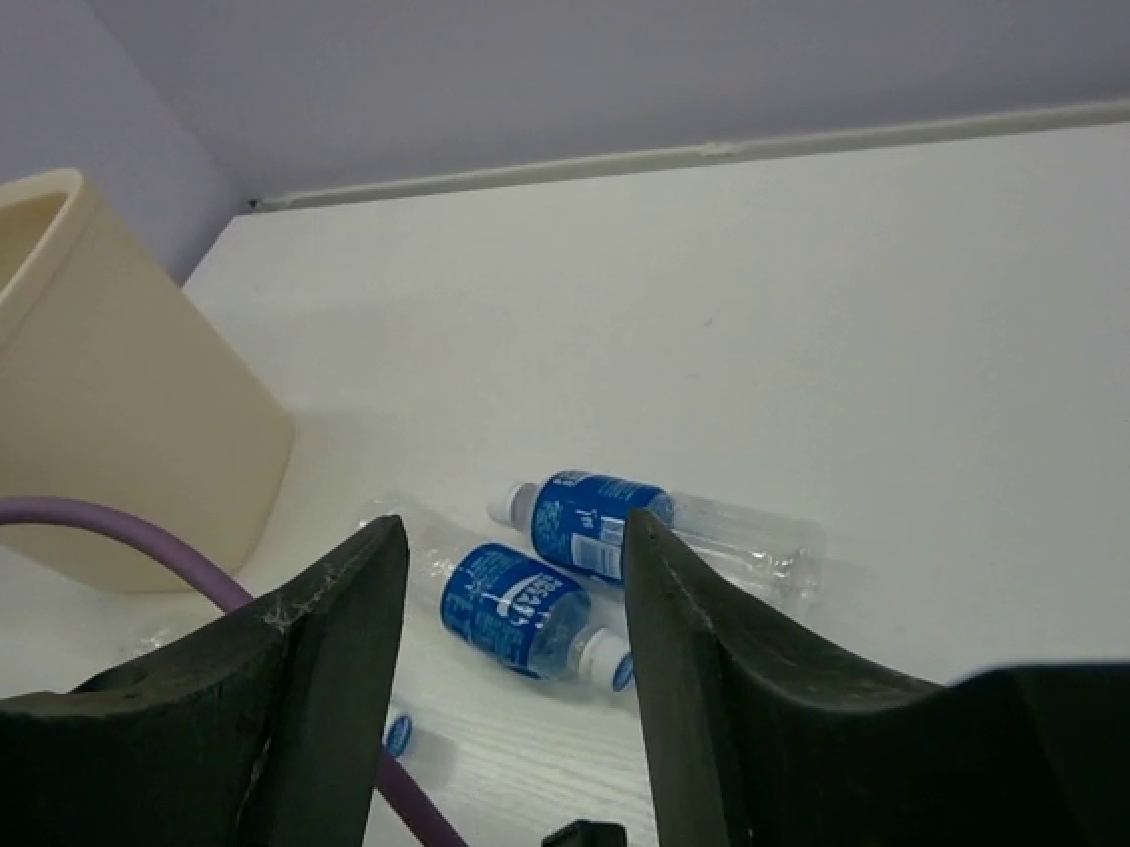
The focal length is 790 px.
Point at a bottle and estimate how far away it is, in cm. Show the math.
Location: (518, 609)
Edge pixels: (471, 644), (522, 554)
Span in the image = √((522 − 471)² + (644 − 554)²) = 103 px
Real span ≈ 5.9 cm
Depth = focal length × real span ÷ span in the image = 790 × 5.9 ÷ 103 = 45.3 cm
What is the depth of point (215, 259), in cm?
94.5
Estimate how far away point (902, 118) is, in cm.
65.7
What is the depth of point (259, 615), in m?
0.10
